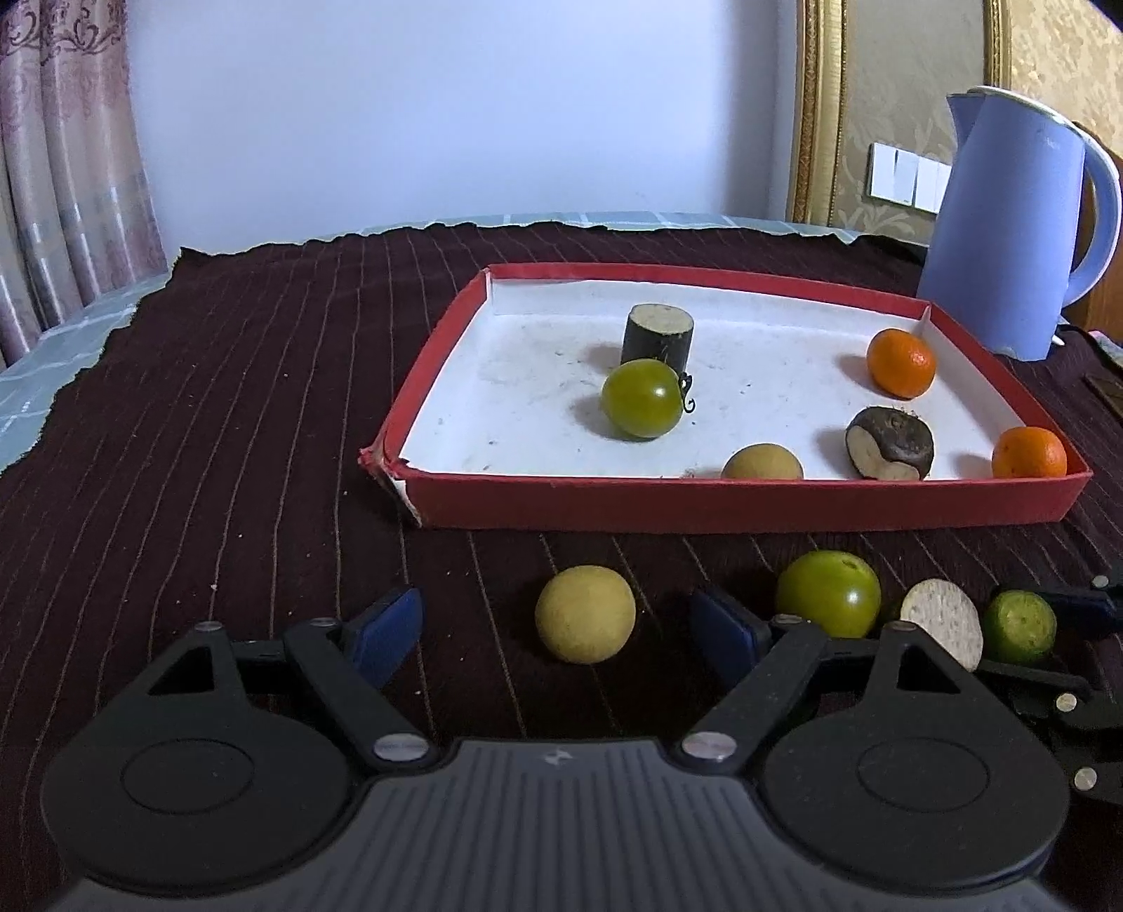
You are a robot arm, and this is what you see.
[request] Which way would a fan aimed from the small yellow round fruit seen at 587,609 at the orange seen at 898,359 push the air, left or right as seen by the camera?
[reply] right
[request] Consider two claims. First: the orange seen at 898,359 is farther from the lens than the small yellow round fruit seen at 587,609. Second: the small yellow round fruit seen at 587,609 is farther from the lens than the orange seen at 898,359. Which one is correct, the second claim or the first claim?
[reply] the first claim
